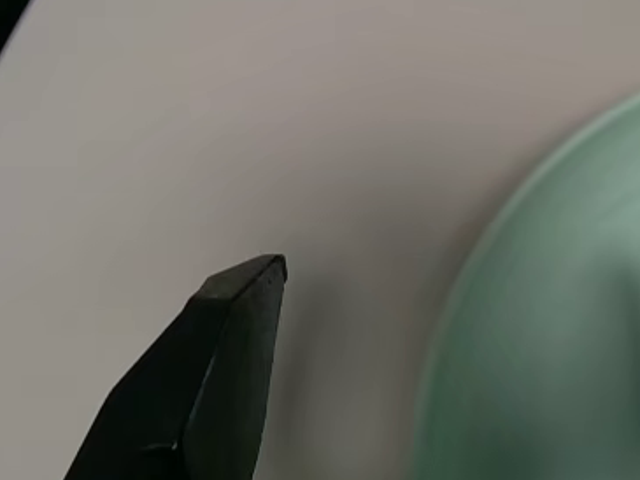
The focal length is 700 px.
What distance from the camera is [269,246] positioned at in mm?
159

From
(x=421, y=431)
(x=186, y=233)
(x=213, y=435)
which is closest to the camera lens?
(x=213, y=435)

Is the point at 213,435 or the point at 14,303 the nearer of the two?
the point at 213,435

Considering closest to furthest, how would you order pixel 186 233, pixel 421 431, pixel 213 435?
1. pixel 213 435
2. pixel 421 431
3. pixel 186 233

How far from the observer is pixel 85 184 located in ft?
0.560

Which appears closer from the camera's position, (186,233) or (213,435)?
(213,435)

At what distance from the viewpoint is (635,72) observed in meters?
0.157

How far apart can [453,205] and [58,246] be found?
91 millimetres

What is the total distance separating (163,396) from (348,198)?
0.276 feet

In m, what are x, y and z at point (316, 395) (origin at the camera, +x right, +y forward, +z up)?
(0.000, 0.148, -0.033)

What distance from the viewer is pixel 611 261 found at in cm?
14.5

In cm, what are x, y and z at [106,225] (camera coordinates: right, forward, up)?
(-4.9, 16.7, 0.4)

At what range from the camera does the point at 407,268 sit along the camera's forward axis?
152 millimetres

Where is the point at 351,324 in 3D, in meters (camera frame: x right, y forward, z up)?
(0.007, 0.151, -0.018)

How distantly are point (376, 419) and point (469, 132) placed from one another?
0.068 m

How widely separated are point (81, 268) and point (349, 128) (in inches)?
2.72

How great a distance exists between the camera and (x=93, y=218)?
168 mm

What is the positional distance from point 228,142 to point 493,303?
0.073 metres

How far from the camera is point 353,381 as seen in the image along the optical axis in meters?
0.148

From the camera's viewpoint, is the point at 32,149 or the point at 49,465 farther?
the point at 32,149

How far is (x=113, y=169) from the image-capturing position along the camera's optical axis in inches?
6.73

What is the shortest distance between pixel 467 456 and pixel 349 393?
0.027 metres

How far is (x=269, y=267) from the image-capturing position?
0.383ft
